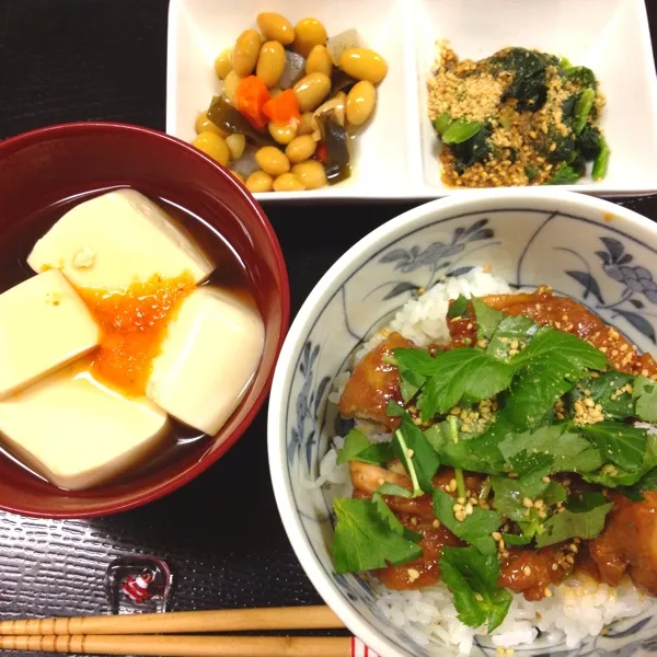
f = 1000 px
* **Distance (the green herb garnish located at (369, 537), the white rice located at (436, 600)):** 3.3 cm.
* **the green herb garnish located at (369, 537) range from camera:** 26.4 cm.
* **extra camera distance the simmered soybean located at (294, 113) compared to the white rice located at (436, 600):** 9.5 cm.
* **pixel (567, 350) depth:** 26.6 cm.
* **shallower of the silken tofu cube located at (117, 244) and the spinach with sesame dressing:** The silken tofu cube.
